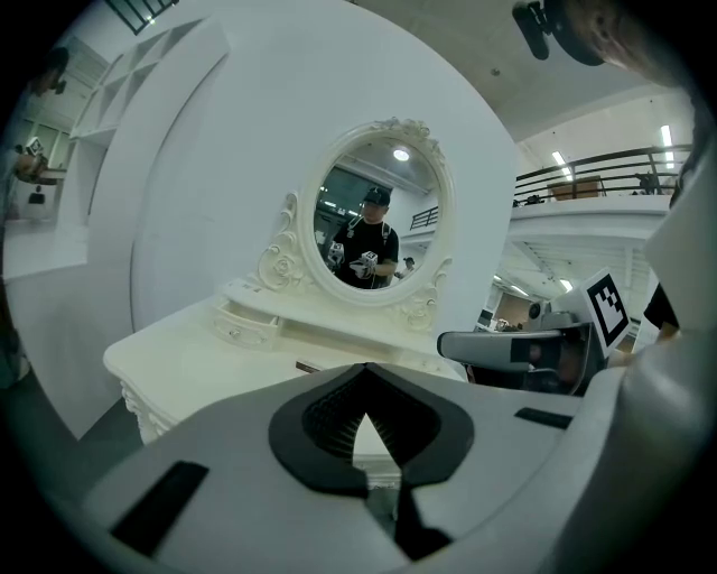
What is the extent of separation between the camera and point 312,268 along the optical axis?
1.719 feet

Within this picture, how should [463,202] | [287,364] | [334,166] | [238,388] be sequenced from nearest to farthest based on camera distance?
[238,388]
[287,364]
[334,166]
[463,202]

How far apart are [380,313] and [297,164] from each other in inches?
23.23

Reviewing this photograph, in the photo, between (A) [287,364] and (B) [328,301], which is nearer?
(A) [287,364]

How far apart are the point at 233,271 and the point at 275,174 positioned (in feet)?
1.181

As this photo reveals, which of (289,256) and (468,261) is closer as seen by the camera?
(289,256)

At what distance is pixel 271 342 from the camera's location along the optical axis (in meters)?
0.376

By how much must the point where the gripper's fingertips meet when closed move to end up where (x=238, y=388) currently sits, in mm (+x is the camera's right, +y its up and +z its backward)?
(-233, -138, -134)

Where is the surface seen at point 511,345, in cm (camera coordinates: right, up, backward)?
(11.5, -4.7, -10.0)

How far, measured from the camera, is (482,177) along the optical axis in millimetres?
587

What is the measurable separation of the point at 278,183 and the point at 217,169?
25.9cm

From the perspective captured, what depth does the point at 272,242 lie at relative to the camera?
0.499 m

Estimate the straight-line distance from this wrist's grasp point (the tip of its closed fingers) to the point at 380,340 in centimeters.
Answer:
40.8

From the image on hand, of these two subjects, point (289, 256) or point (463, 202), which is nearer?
point (289, 256)

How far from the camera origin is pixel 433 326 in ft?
2.130

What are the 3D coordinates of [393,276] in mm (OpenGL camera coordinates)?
(123, 31, -613)

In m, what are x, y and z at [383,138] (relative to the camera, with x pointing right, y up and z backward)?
(0.083, 0.520, -0.488)

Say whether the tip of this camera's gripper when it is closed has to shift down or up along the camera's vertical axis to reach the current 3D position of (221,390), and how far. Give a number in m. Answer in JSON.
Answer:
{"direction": "down", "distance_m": 0.135}

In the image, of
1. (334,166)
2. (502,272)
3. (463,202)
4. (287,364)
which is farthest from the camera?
(502,272)

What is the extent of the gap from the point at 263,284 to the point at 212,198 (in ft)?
1.225

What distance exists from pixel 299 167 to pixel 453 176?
1.845 feet

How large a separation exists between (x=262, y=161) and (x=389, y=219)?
49.0 centimetres

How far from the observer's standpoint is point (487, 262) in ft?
2.238

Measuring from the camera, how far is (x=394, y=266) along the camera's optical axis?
61.2cm

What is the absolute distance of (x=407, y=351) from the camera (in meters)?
0.521

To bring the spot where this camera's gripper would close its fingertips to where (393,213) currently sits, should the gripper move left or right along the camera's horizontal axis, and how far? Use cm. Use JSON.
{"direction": "right", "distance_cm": 11.4}

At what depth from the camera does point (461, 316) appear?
2.277 feet
